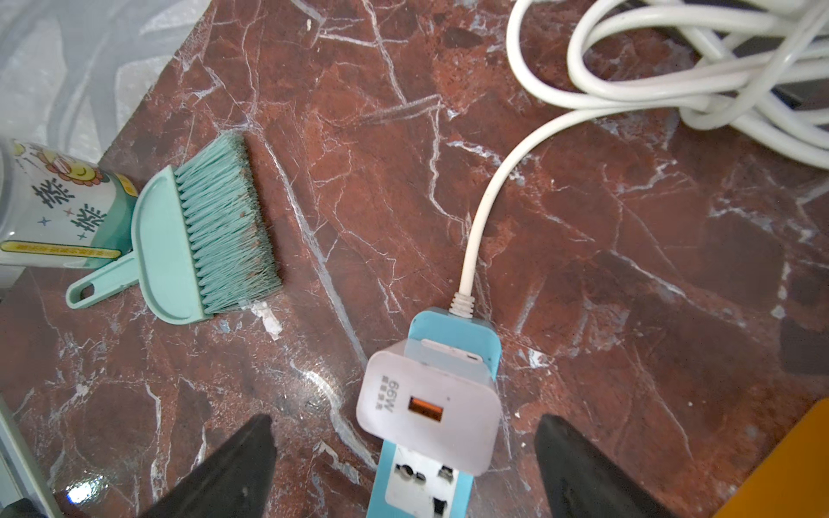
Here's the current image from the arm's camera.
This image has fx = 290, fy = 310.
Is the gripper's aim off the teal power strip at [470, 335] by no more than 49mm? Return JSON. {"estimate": true}
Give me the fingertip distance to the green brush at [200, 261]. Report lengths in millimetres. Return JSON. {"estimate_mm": 205}
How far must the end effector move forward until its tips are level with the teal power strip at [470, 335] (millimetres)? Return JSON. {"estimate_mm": 57}
